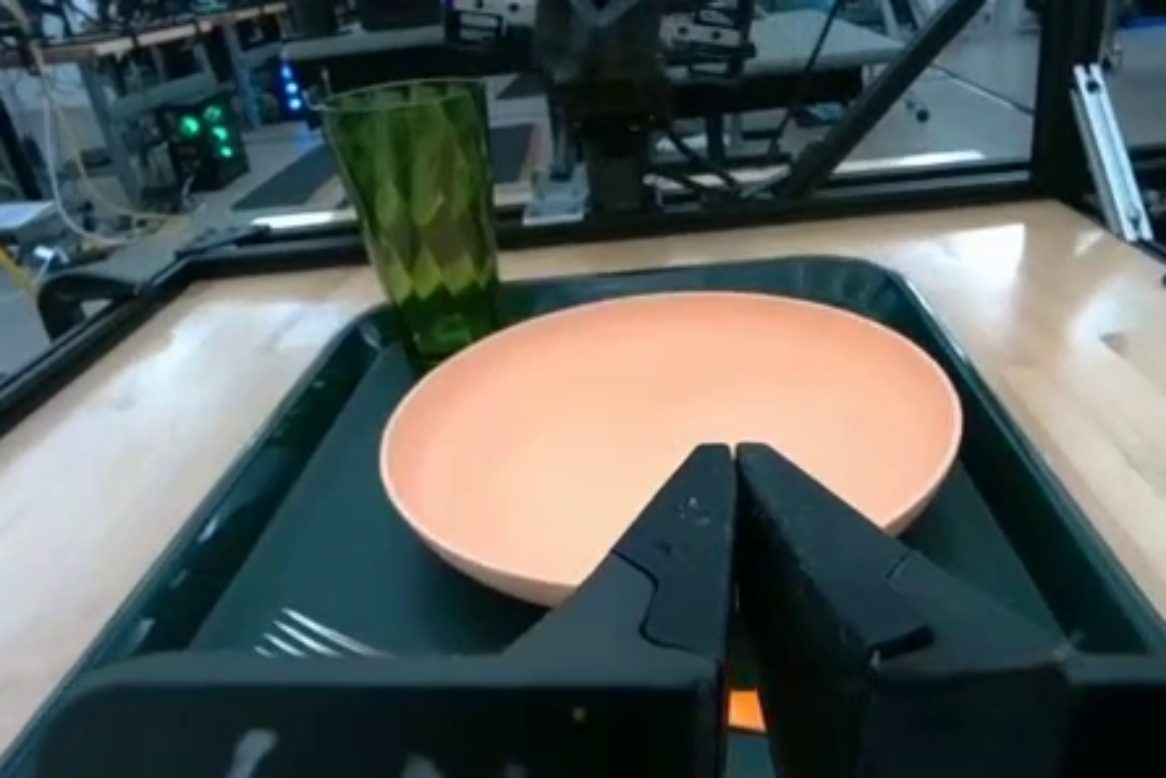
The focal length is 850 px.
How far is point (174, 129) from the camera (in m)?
4.469
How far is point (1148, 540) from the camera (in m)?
0.323
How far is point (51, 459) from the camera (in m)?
0.461
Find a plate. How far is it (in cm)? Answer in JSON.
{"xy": [548, 428], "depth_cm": 42.6}
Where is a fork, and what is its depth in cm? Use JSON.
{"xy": [297, 632], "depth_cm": 31.9}
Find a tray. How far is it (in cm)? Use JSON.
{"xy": [297, 540], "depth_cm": 37.1}
